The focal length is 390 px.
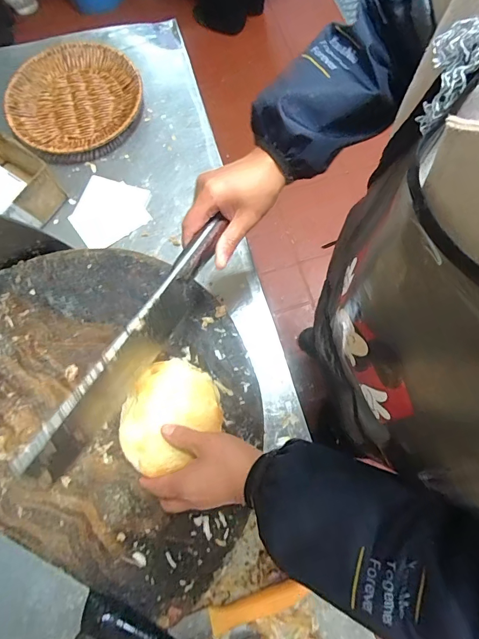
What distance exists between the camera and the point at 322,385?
51.67 inches

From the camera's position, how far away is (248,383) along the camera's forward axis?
0.473 m

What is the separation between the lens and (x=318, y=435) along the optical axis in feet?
4.170

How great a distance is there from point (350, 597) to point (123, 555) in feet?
0.819

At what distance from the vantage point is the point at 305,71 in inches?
12.49

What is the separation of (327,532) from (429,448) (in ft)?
0.311

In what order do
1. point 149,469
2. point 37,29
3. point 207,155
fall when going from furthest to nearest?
point 37,29
point 207,155
point 149,469

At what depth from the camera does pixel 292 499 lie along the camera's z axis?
0.313 metres

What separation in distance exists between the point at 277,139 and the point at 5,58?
69.6cm

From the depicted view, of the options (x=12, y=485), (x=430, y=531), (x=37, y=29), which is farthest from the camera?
(x=37, y=29)

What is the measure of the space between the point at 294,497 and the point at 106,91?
665 millimetres

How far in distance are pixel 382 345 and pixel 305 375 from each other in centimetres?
103.7

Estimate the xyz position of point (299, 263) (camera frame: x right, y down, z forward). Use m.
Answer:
(0.219, -0.214, 1.391)

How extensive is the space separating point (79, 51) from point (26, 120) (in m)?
0.152

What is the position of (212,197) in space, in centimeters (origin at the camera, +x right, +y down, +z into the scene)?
(-2.3, -11.0, 33.3)

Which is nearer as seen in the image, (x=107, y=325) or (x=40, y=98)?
(x=107, y=325)

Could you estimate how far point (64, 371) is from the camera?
486mm

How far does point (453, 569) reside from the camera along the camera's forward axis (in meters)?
0.267

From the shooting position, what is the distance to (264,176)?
1.135ft

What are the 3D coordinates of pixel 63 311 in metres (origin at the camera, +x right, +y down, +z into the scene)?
(-0.220, -0.016, 0.506)

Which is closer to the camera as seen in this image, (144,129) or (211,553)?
(211,553)

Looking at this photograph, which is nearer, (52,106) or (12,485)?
(12,485)

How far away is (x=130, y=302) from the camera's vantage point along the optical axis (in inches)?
19.81
